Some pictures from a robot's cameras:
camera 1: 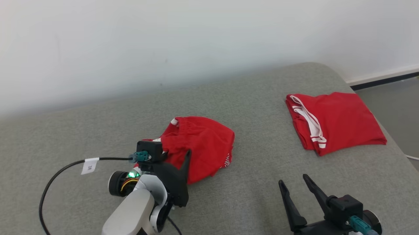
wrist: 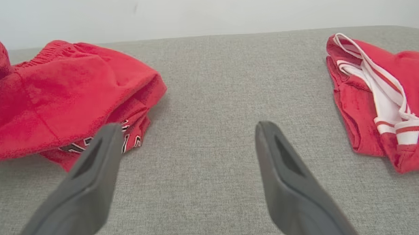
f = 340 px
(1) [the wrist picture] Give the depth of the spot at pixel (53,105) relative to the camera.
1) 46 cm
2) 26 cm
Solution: 2)
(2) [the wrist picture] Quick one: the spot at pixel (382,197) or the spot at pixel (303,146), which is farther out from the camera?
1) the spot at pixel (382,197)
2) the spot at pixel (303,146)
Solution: 2)
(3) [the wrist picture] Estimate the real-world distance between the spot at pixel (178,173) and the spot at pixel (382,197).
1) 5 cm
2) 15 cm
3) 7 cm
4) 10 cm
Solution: 2)
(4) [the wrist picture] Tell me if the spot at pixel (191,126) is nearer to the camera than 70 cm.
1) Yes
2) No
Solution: 1)
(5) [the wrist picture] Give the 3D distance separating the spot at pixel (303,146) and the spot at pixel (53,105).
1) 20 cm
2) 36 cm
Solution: 1)
